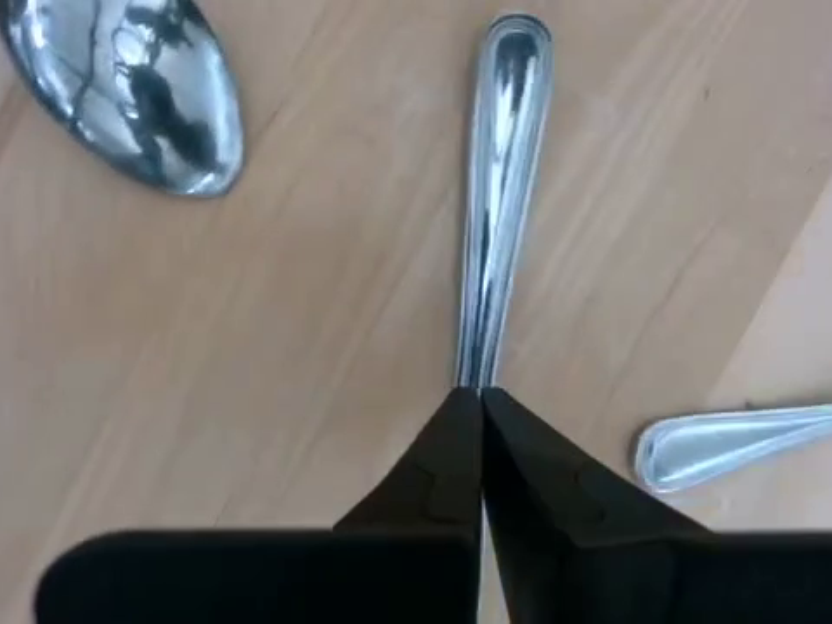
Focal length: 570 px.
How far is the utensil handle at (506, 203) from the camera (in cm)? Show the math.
True size ~ 1.6 cm
Edge pixels: (466, 198), (530, 206)
Apparent size = sqrt((530 - 466)**2 + (206 - 198)**2) = 64 px
Distance = focal length * true size / apparent size = 570 * 1.6 / 64 = 14.2 cm
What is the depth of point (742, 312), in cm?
15.7
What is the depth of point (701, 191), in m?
0.151
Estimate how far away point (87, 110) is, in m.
0.121
